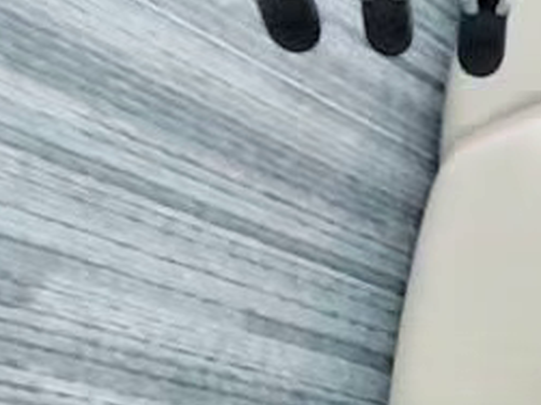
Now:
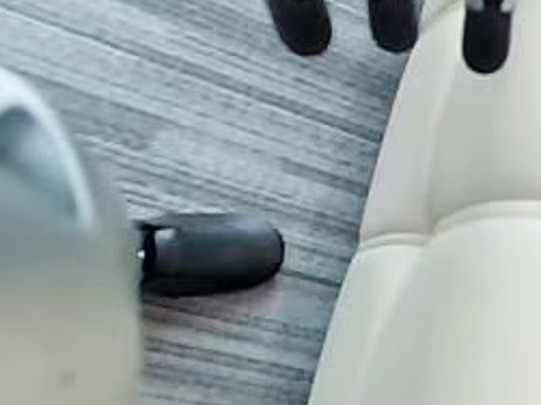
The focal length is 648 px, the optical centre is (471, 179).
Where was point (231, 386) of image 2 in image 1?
out of view
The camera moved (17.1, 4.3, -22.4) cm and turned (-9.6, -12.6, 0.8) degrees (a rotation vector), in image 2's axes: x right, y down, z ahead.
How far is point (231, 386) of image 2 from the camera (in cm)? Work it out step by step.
Same point in image 1: out of view, so can't triangulate
Depth by eye ≈ 58.5 cm
